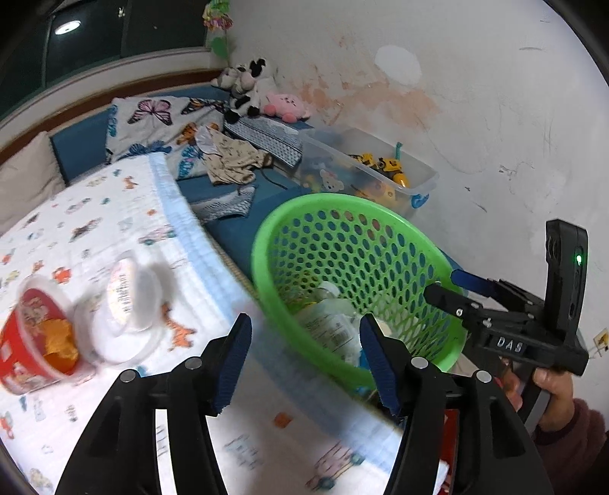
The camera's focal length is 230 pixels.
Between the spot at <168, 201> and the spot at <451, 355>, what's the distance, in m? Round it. ~0.39m
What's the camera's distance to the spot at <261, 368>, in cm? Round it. ~17cm
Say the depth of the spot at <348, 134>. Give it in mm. ~885mm
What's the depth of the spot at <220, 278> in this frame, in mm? ~215mm
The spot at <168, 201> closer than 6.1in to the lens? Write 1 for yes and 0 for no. 0
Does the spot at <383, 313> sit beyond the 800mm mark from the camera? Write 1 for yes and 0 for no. 0
